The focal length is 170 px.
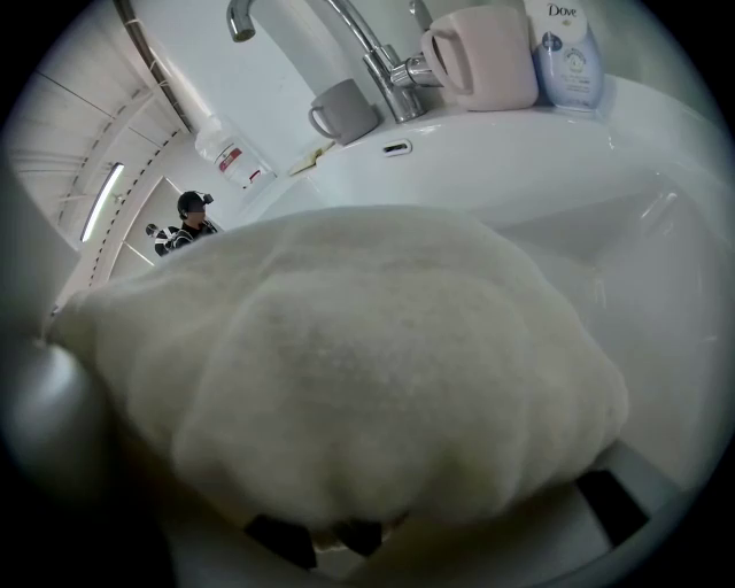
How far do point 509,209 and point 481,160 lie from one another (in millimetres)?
57

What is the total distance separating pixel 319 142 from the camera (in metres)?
0.424

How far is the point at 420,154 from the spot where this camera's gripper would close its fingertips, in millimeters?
238

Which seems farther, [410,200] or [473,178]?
[410,200]

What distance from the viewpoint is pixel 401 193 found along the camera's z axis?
0.240 m

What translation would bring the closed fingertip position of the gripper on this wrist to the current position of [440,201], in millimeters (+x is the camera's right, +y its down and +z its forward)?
(103, -166, 94)

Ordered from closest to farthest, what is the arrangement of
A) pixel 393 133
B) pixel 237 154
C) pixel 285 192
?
1. pixel 393 133
2. pixel 285 192
3. pixel 237 154

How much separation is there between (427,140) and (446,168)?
0.038 metres

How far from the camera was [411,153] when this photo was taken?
0.595ft

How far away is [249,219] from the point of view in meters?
0.400

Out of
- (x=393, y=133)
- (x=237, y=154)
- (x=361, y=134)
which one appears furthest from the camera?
(x=237, y=154)

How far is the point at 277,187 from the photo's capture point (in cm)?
46.0

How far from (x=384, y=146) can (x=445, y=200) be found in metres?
0.114

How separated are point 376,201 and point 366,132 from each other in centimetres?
12.0

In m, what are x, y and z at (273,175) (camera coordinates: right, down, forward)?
(-0.670, -0.828, 1.042)

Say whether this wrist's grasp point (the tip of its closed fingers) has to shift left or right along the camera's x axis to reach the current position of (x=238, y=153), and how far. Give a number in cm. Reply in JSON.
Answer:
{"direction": "left", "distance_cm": 87.4}

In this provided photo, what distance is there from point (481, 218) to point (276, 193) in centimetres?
49.3

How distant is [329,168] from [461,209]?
28.1cm

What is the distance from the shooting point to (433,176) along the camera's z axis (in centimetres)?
18.3

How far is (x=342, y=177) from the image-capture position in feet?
1.013

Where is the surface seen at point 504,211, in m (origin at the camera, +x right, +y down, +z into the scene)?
(0.146, -0.081, 0.144)

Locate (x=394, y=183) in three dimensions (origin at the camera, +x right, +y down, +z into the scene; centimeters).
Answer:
(4.3, -16.0, 23.6)

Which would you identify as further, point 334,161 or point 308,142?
point 308,142

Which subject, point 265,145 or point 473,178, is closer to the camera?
point 473,178

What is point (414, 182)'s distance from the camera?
21.0 centimetres

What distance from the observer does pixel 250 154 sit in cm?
90.0
